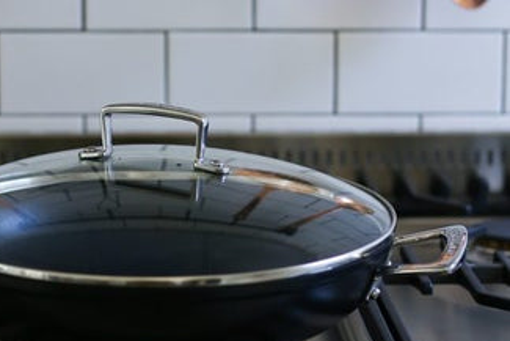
(1) Give me a length estimate for the pan loop handle at x=162, y=113. Use mm. Reply in plain English.
Solution: The true length of the pan loop handle at x=162, y=113, not its pixel size, is 85 millimeters.
(2) Depth to the pan side handle at x=444, y=256, please. Use mm. Reply in plain English.
Solution: In camera coordinates, the pan side handle at x=444, y=256 has a depth of 1086 millimeters.
(3) Range to the pan loop handle at x=162, y=113? Use mm. Reply in plain English.
Solution: Measured from the camera, the pan loop handle at x=162, y=113 is 1127 millimeters away.
